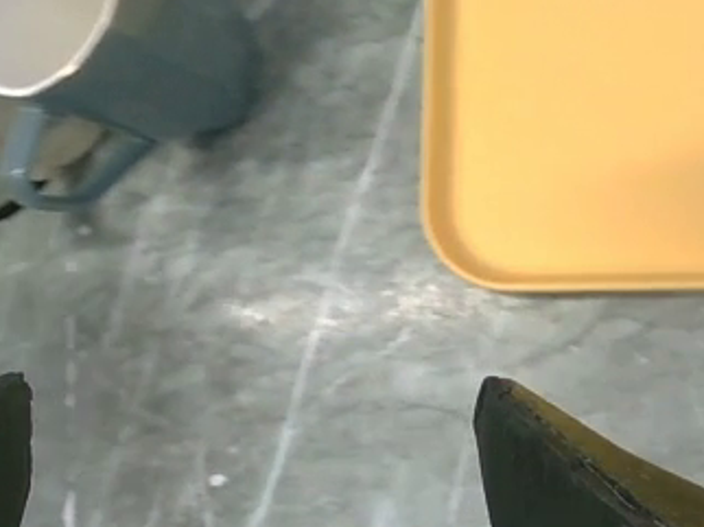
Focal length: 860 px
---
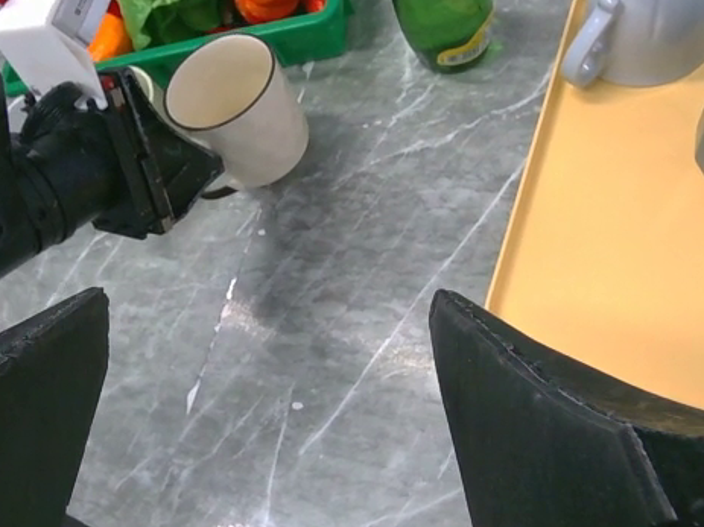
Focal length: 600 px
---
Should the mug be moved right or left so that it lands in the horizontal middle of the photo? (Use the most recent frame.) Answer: left
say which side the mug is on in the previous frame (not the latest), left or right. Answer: left
